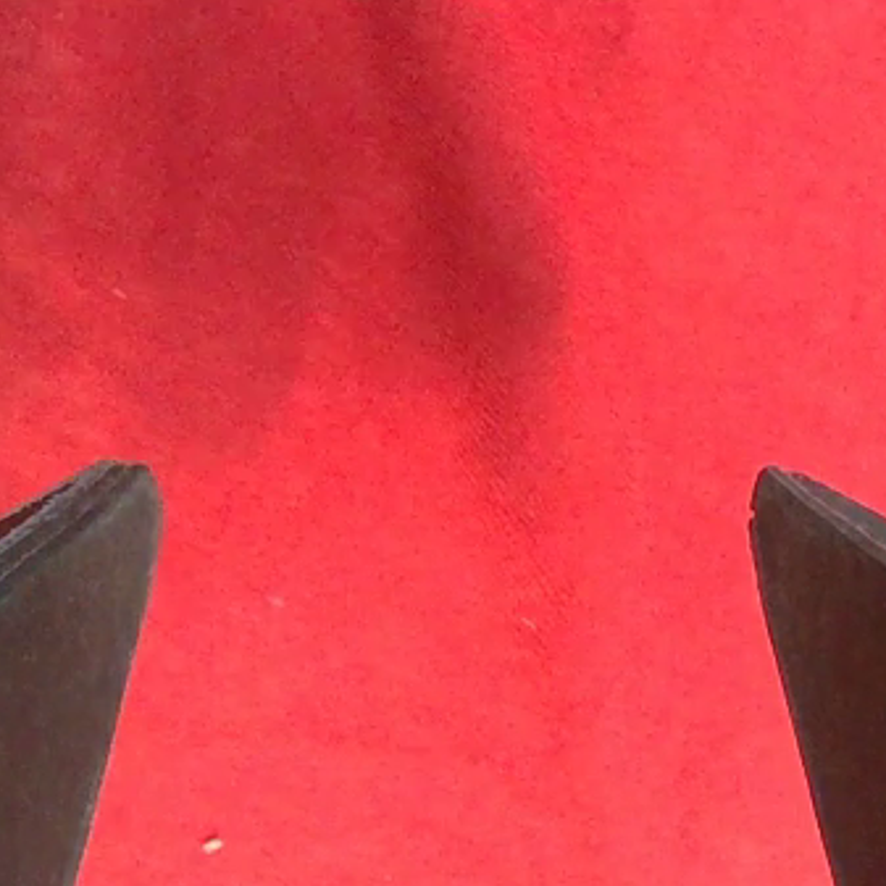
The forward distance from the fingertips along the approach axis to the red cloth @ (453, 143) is 0.068 m.
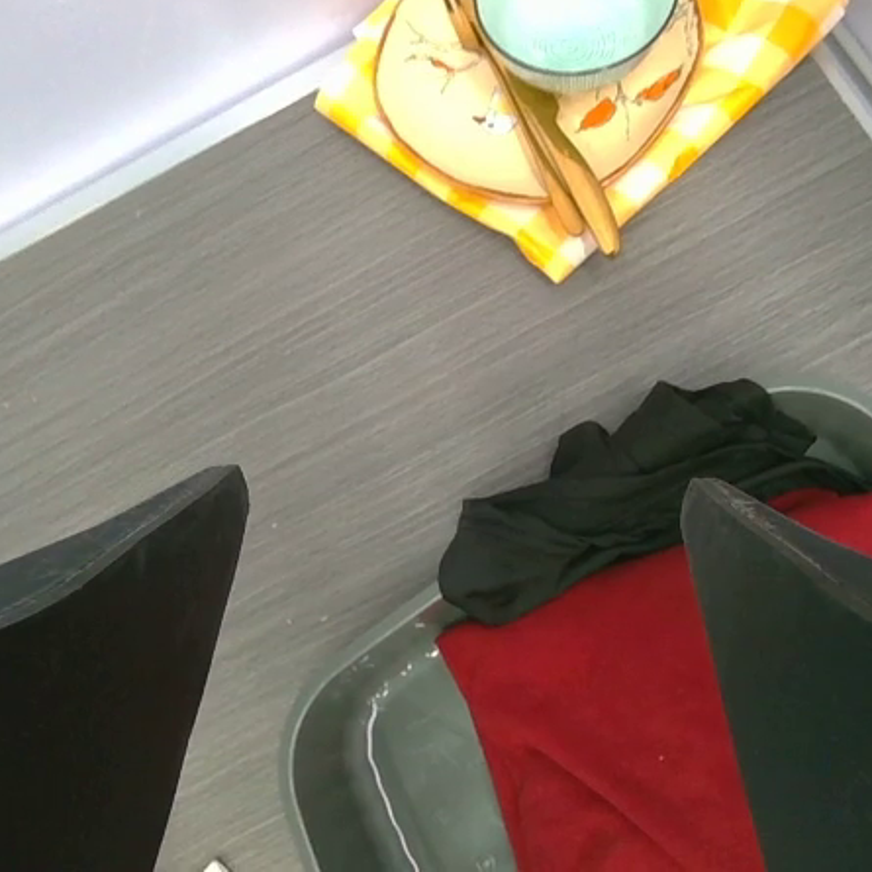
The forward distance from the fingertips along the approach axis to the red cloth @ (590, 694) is 0.046 m.
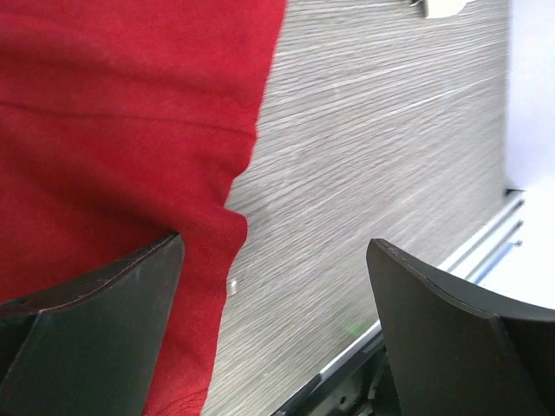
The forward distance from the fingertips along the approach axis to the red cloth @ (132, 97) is 0.031 m.
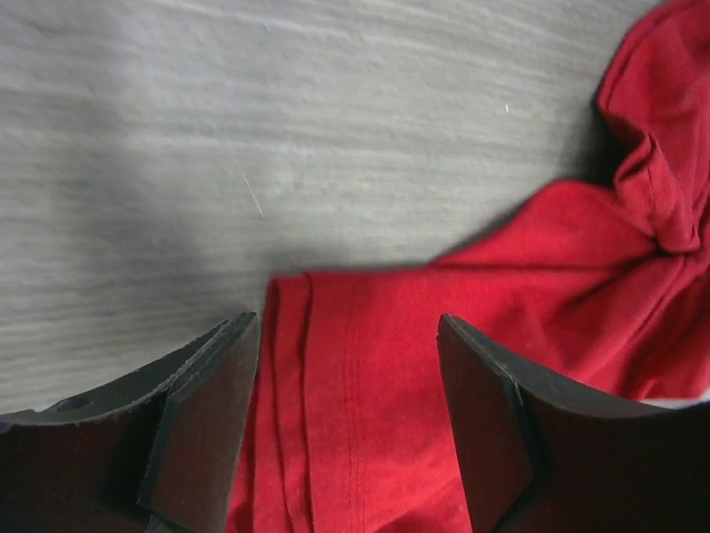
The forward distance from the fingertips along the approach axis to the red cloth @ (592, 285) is 0.076 m.
